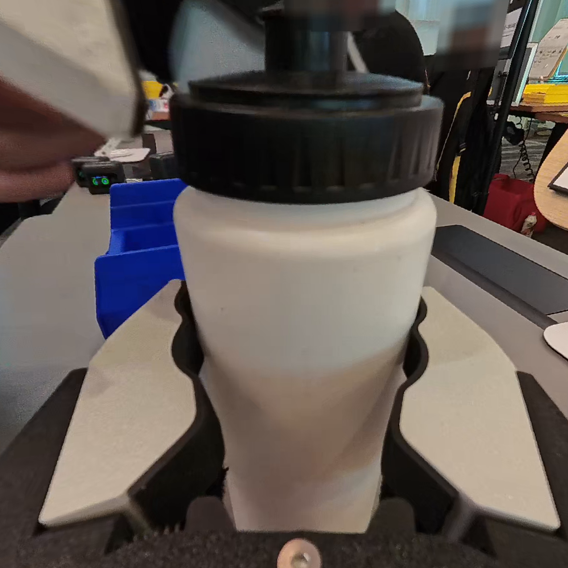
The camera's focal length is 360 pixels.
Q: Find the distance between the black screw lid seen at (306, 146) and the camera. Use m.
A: Approx. 0.067 meters
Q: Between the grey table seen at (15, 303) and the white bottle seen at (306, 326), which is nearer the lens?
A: The white bottle
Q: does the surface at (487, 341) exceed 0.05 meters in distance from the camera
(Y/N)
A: Y
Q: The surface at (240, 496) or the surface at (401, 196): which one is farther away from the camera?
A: The surface at (240, 496)
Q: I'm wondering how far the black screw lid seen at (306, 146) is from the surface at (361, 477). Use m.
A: Approx. 0.109 meters
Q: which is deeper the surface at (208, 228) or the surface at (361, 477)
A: The surface at (361, 477)
